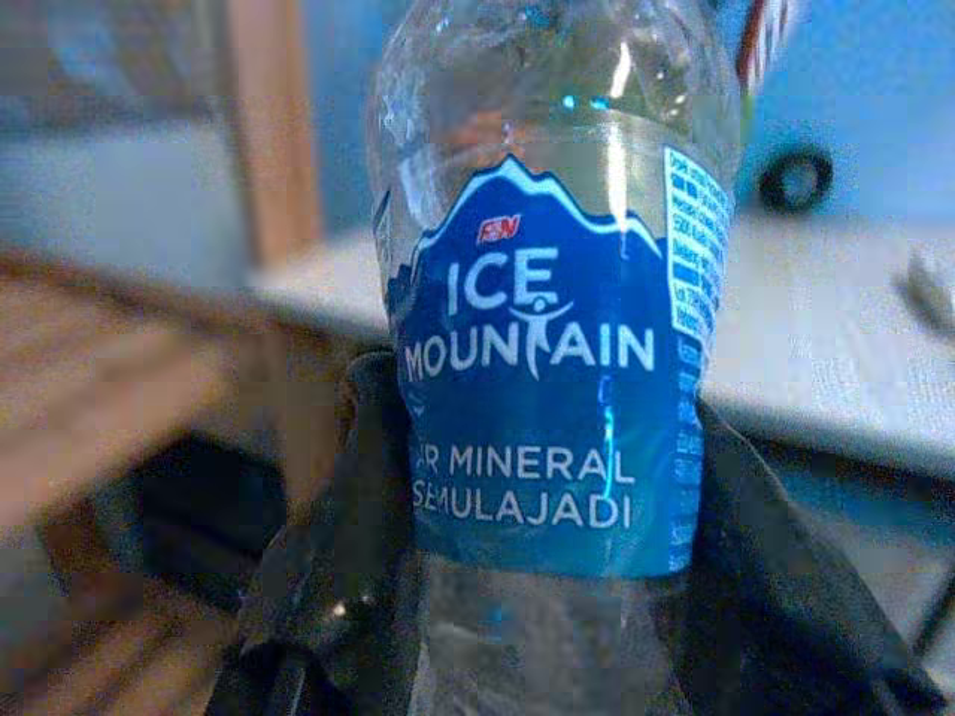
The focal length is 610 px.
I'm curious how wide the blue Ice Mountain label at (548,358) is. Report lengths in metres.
Roughly 0.033 metres.
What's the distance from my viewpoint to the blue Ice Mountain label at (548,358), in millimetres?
Roughly 58 millimetres.
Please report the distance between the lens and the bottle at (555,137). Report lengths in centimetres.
Roughly 6.3 centimetres.
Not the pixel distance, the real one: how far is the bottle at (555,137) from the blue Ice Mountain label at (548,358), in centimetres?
Roughly 2.3 centimetres.
